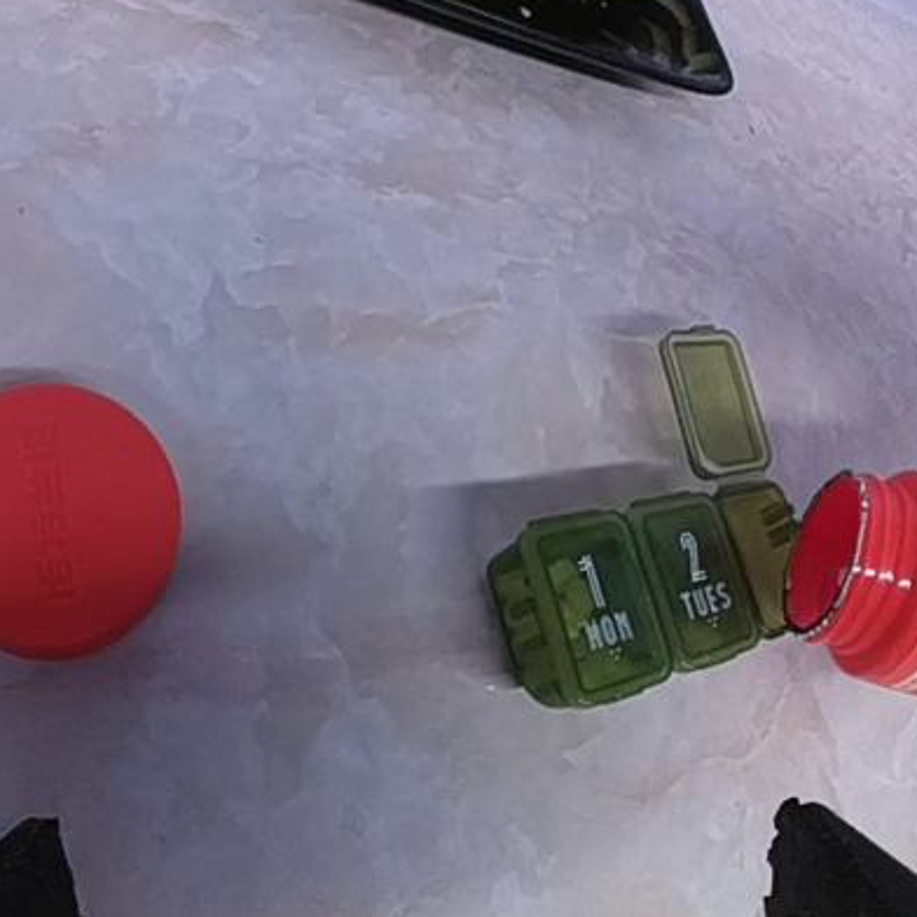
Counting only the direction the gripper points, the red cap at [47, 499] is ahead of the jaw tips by 6 centimetres.
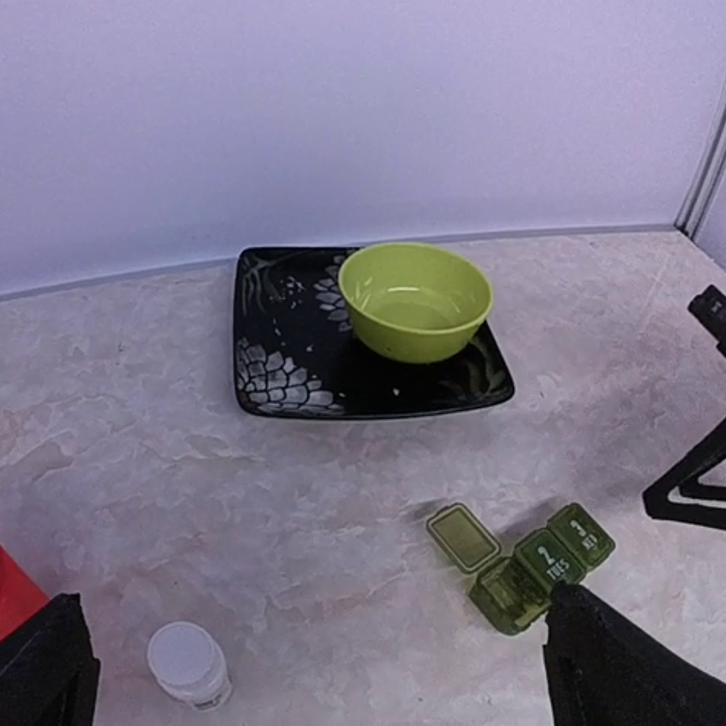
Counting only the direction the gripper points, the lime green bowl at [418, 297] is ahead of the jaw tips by 35 centimetres.
